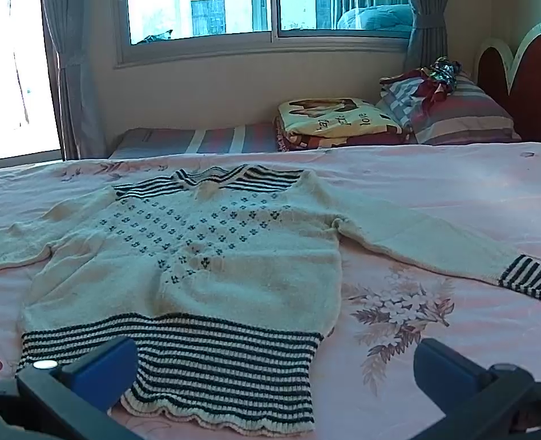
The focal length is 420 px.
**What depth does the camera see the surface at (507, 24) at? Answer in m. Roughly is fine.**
1.81 m

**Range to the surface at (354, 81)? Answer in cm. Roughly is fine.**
218 cm

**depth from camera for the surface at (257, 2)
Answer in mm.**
2118 mm

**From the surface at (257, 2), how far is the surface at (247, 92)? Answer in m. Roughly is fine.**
0.52 m

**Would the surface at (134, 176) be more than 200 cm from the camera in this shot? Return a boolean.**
false

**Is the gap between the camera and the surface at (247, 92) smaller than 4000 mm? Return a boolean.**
true

